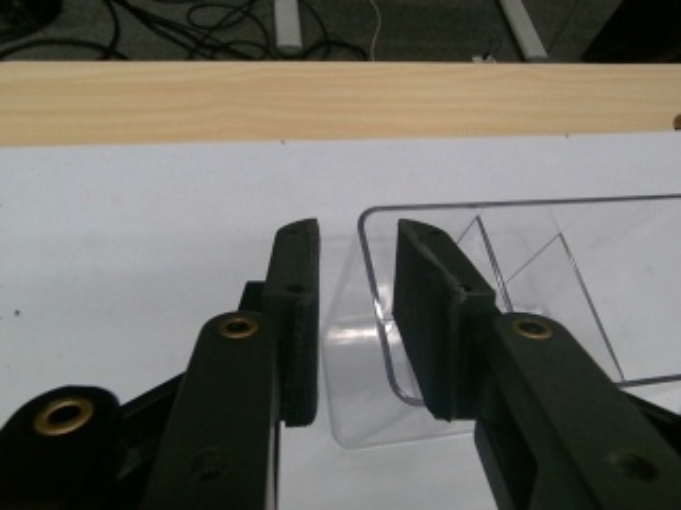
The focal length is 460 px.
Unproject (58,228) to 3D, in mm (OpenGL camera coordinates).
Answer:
(-148, 14, -236)

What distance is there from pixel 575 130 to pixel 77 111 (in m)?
0.363

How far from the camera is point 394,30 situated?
1375 mm

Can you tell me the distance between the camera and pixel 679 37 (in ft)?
3.605

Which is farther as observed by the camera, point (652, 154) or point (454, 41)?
point (454, 41)

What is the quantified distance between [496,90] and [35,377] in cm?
36.4

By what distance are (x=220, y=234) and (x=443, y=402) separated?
0.621 ft

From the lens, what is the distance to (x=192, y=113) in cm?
31.4

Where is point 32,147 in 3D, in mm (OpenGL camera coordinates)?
(-176, 62, -257)

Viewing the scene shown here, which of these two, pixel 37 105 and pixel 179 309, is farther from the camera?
pixel 37 105

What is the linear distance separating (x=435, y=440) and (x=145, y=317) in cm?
15.0

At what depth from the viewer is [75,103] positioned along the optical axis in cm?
30.3

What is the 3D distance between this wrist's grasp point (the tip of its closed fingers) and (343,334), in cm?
12.5

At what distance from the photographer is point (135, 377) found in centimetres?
20.7

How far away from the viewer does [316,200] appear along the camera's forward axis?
0.890 feet

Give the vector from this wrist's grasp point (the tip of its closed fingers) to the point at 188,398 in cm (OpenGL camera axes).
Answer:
(-2.6, -1.1, 5.5)

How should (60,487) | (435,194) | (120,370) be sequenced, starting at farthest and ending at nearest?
(435,194) → (120,370) → (60,487)

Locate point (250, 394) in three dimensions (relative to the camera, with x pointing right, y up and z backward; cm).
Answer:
(-1.2, -1.8, -6.0)

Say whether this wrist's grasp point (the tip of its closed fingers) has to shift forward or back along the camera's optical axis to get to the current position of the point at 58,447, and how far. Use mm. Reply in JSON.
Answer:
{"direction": "back", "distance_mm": 60}

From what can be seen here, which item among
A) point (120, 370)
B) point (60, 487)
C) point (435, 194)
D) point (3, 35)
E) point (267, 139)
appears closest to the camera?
point (60, 487)

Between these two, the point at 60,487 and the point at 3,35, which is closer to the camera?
the point at 60,487

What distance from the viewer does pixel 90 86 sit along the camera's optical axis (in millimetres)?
312

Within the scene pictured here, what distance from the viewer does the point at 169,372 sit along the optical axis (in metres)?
0.211

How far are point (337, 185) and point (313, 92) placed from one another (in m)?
0.102

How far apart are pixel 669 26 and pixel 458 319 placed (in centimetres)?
139.7

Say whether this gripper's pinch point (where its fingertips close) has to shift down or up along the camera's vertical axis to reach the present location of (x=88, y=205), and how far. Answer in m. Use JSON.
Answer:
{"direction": "up", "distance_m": 0.035}

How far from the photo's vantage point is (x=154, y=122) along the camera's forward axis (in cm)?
30.5
